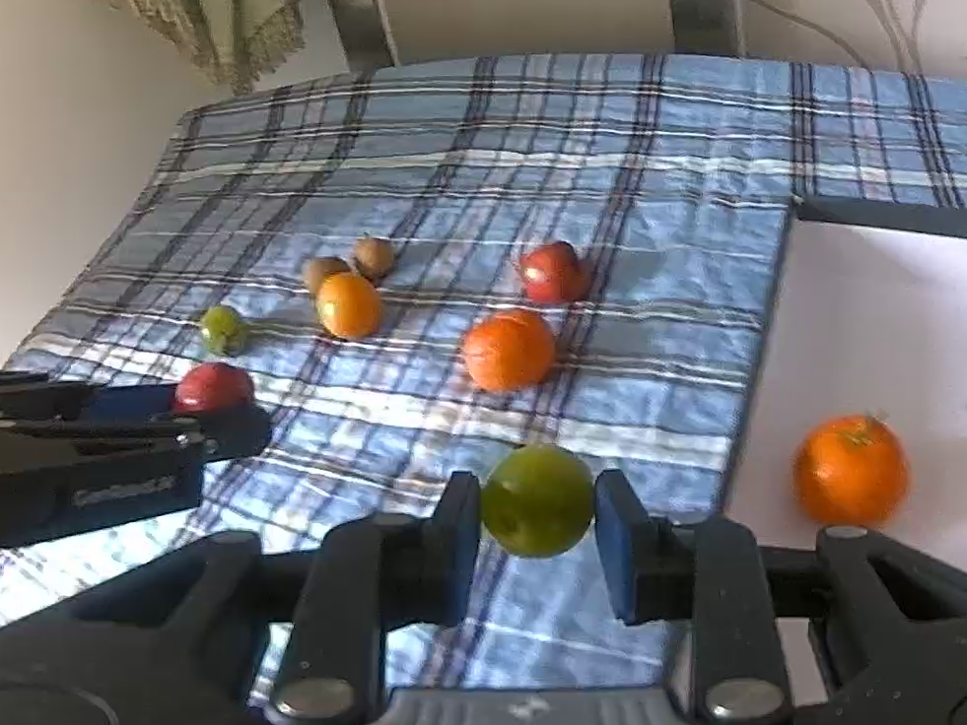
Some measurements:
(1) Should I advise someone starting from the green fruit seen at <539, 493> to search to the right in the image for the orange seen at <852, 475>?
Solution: yes
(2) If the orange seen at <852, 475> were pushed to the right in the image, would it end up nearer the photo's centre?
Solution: no
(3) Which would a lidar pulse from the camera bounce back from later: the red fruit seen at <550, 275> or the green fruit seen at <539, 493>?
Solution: the red fruit
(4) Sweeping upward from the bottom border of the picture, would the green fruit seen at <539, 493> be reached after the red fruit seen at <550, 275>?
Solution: no
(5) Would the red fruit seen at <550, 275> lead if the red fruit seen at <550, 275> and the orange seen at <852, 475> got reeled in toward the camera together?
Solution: no
